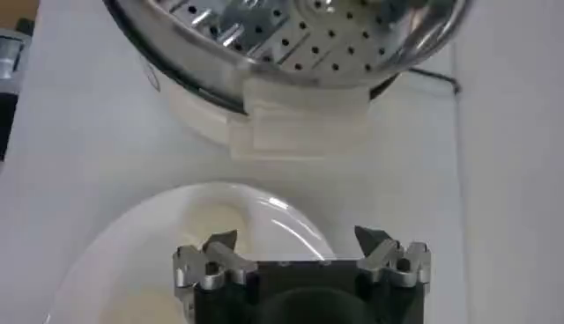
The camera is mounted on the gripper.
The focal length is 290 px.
Prompt: Tell me how far into the scene the surface at (156, 283) sits, measured from the camera. Tell me briefly.
Response: 30.9 cm from the camera.

Prompt: Looking at this photo, what's the depth of the steel steamer located at (291, 44)? Answer in a sentence.
Response: I'd say 24.2 cm.

Prompt: From the camera, how far is the surface at (137, 79)? Tell me briefly.
Response: 35.0 cm, roughly.

Prompt: Checking: how far is the white plate located at (158, 238) from my camera right now? Answer in a sentence.
Response: The camera is 31.1 cm from the white plate located at (158, 238).

Prompt: What's the as-the-crow-flies distance from the surface at (64, 286) to the steel steamer located at (291, 44)? Tell me briefly.
Response: approx 31.0 cm

